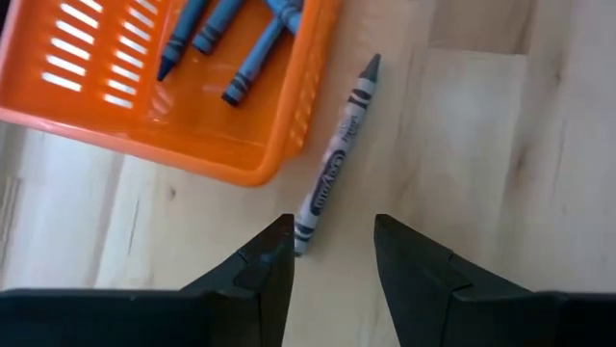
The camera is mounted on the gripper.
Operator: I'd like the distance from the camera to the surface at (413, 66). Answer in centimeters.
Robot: In camera coordinates, the surface at (413, 66) has a depth of 12.9 cm.
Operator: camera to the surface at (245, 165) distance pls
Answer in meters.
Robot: From the lens, the surface at (245, 165) is about 0.089 m away.
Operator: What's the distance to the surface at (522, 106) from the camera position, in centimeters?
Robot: The range from the camera to the surface at (522, 106) is 11.8 cm.
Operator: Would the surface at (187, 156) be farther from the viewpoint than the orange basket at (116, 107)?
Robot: No.
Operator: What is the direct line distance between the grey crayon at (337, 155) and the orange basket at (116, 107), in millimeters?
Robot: In the real scene, the grey crayon at (337, 155) and the orange basket at (116, 107) are separated by 105 mm, point to point.
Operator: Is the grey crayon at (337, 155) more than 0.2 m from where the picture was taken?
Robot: No.
